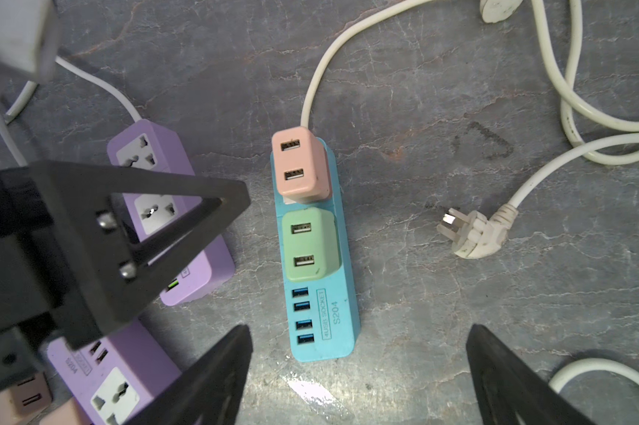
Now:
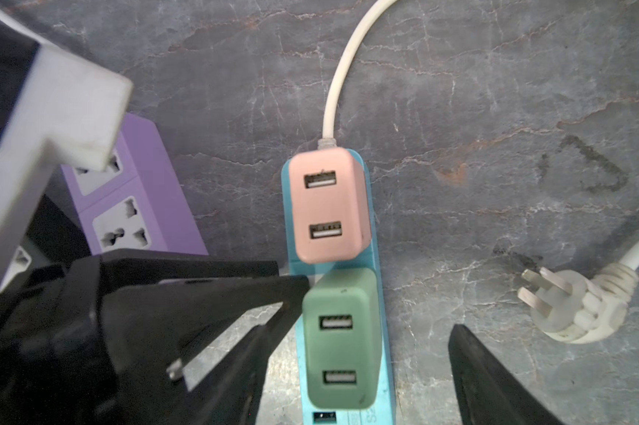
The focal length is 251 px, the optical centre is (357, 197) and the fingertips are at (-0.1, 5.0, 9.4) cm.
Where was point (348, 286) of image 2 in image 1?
[309, 207]
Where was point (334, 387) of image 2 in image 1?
[301, 267]
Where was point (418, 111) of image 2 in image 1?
[368, 112]
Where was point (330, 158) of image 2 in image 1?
[296, 131]
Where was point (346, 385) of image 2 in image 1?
[308, 265]
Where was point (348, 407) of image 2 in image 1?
[310, 276]
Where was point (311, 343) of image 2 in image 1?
[286, 242]
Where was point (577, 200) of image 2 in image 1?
[481, 166]
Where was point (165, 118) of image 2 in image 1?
[185, 129]
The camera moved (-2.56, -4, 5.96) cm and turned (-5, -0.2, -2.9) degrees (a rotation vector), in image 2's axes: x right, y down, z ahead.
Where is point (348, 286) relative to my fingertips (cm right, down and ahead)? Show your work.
Same point in image 1: (309, 207)
Lens distortion: small
With the camera's turn undone = (309, 207) rotated by (5, 0.2, 2.9) degrees = (310, 183)
Disparity in y = 183 − 286 = -103 px
Pixels from centre = 183 − 197 = -14 px
Depth = (focal length × move down − pixels from centre × move ahead) ÷ disparity = (251 × (-4) − (-14) × 5.96) ÷ (-103) = (-1004 − (-83.44)) ÷ (-103) = -920.56 ÷ (-103) = 8.9 cm
Right of the camera ≈ -0.3 cm
Down from the camera ≈ 3.0 cm
From the fingertips = (right, down, depth) − fingertips = (-0.3, 3.0, 8.9) − (-0.1, 5.0, 9.4) = (-0.2, -2.0, -0.5) cm
Is that point where the fingertips would close? no
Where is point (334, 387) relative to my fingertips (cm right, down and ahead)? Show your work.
Same point in image 1: (301, 267)
Lens distortion: small
With the camera's turn undone = (301, 267) rotated by (5, 0.2, 2.9) degrees = (300, 241)
Disparity in y = 241 − 387 = -146 px
Pixels from centre = 241 − 197 = 44 px
Depth = (focal length × move down − pixels from centre × move ahead) ÷ disparity = (251 × (-4) − 44 × 5.96) ÷ (-146) = (-1004 − 262.24) ÷ (-146) = -1266.24 ÷ (-146) = 8.7 cm
Right of the camera ≈ -0.8 cm
Down from the camera ≈ 6.3 cm
From the fingertips = (right, down, depth) − fingertips = (-0.8, 6.3, 8.7) − (-0.1, 5.0, 9.4) = (-0.7, 1.3, -0.7) cm
Is that point where the fingertips would close? yes
